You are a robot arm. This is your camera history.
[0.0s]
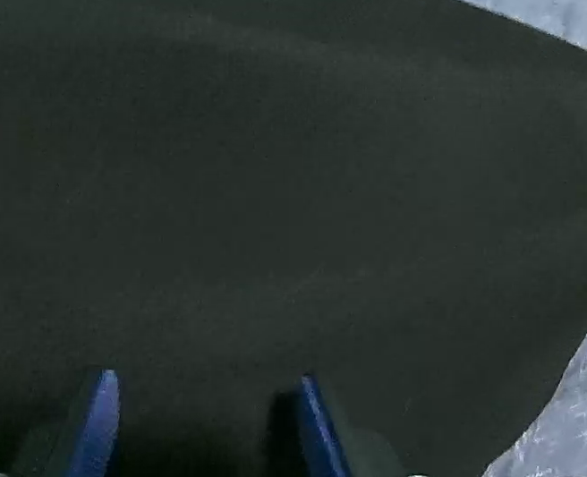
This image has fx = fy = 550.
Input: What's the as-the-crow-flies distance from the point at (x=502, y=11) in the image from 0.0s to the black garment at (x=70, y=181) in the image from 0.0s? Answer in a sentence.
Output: My estimate is 13.6 inches.
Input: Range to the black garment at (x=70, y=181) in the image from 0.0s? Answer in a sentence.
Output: The black garment at (x=70, y=181) in the image from 0.0s sits about 4.8 inches away.
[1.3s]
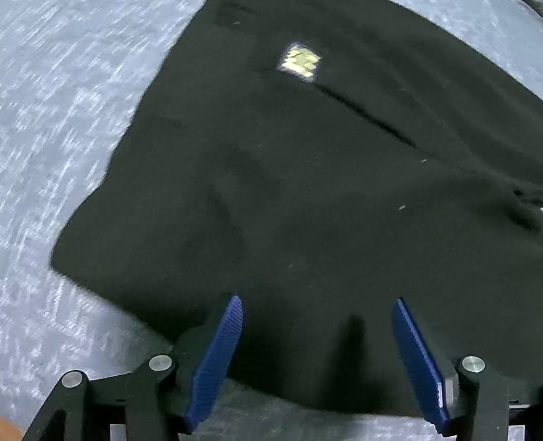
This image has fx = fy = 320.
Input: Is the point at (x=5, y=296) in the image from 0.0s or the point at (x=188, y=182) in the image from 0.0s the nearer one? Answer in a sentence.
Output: The nearer one is the point at (x=5, y=296) in the image from 0.0s.
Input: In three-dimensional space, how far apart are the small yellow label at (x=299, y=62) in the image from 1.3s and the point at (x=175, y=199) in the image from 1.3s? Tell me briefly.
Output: Just about 5.4 inches.
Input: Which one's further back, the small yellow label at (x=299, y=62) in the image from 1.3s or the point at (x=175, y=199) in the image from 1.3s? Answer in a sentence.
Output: The small yellow label at (x=299, y=62) in the image from 1.3s is the farther one.
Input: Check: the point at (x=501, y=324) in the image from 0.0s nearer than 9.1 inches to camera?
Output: Yes.
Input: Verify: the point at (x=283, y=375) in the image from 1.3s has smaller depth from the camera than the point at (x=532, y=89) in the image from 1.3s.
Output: Yes.
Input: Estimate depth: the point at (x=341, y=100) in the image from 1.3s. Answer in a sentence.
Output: I'd say 8.9 inches.
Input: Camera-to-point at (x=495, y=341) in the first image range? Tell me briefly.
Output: Close to 7.1 inches.
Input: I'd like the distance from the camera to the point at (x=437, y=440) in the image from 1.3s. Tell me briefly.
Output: Maybe 6.6 inches.
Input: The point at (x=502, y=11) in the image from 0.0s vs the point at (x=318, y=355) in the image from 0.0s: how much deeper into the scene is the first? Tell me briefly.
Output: Close to 8.5 inches.
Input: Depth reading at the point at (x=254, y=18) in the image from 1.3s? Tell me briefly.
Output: 8.8 inches from the camera.
